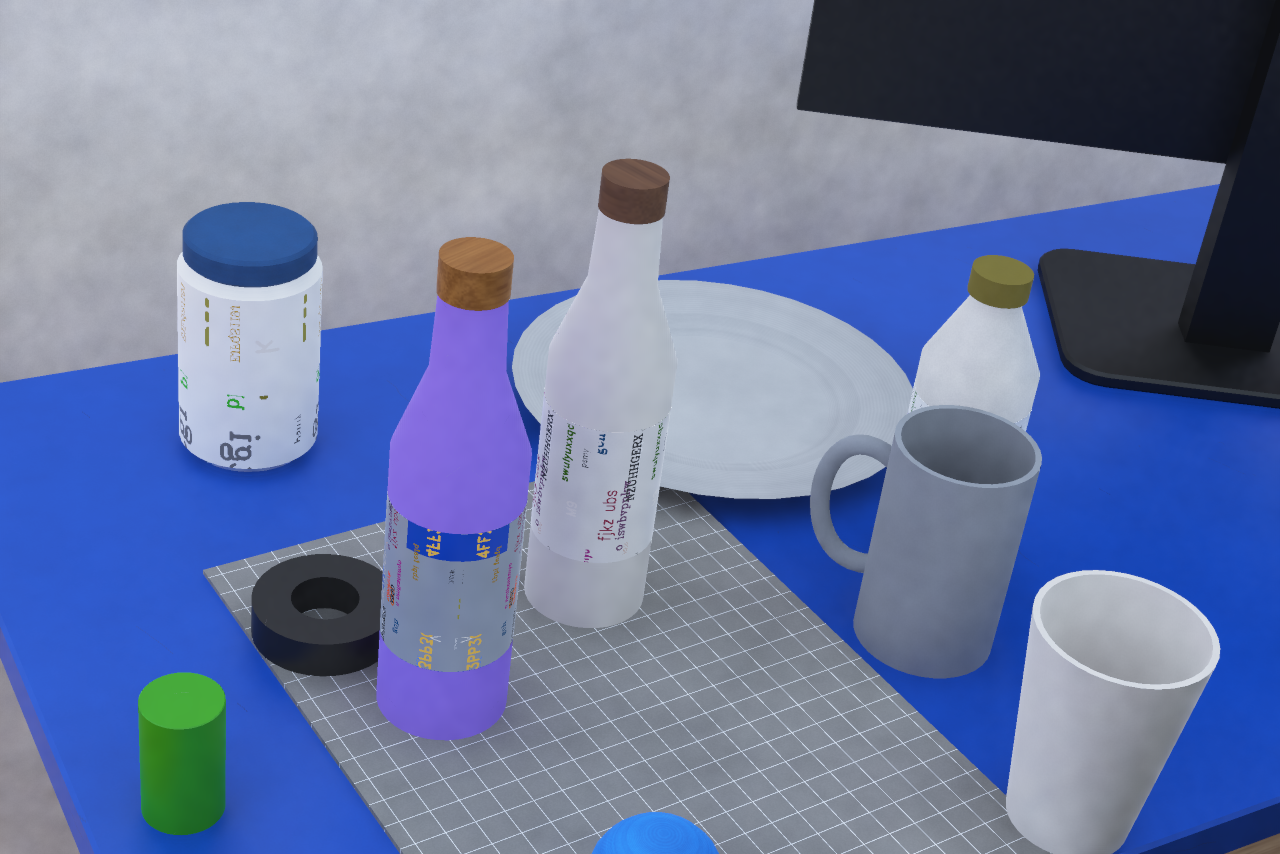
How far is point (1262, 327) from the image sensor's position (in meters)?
1.259

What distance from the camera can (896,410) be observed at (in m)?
1.145

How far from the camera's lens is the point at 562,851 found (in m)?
0.839

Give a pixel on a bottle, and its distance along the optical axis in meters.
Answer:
[605, 416], 0.900 meters

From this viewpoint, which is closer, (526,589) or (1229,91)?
(526,589)

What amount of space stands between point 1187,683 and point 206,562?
472 mm

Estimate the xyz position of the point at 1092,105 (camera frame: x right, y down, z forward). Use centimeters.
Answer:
(27.7, -19.7, 121.2)

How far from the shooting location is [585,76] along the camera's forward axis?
1.428 metres

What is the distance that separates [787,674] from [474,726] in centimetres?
16.0

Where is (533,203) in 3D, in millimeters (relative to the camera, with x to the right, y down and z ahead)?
(-79, -165, 1466)

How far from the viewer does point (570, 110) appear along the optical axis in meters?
1.437

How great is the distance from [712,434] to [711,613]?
158 millimetres

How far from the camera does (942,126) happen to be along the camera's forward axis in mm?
1224

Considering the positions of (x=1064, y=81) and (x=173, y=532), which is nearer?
(x=173, y=532)

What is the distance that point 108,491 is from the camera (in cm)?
102.0

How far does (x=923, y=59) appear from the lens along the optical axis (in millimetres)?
1201

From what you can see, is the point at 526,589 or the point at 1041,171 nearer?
the point at 526,589

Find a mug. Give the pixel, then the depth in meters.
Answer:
[935,535], 0.926 meters

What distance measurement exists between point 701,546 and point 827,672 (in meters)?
0.111
